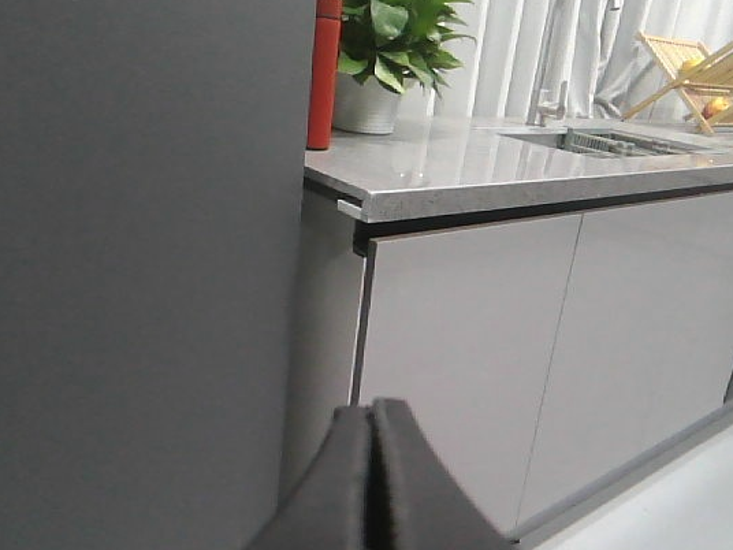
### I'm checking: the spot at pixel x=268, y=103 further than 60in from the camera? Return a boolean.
false

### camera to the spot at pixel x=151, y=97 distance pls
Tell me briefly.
It's 23.5in away.

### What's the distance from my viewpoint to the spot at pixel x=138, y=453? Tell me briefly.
27.6in.

